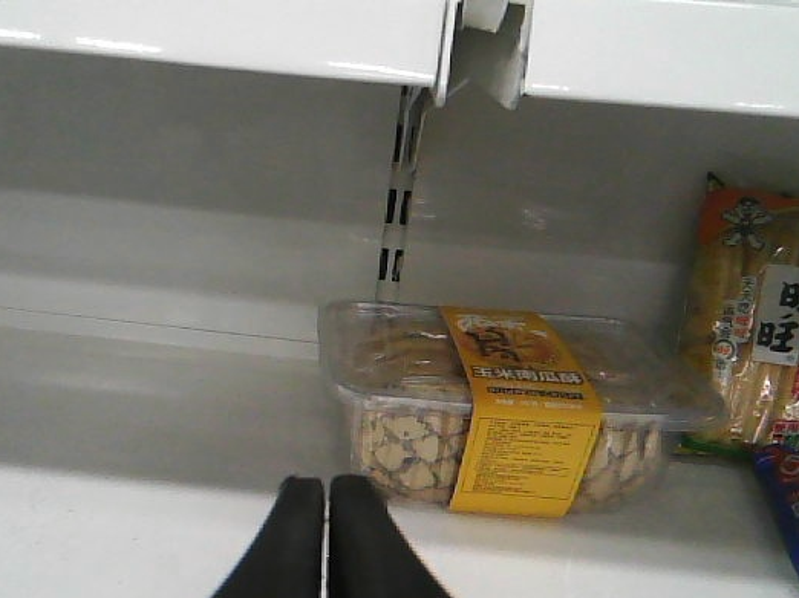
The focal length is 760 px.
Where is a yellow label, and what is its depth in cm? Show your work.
Position in the image: (495, 404)
Edges: (471, 413), (603, 408)
Apparent size = sqrt((603 - 471)^2 + (413 - 408)^2) = 132 px
Physical size ≈ 7.3 cm
Depth = focal length * physical size / apparent size = 760 * 7.3 / 132 = 42.0 cm
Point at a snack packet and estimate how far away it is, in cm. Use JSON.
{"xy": [755, 321], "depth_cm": 54.4}
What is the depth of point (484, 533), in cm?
46.0
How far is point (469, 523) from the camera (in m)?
0.466
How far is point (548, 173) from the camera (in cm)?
58.5
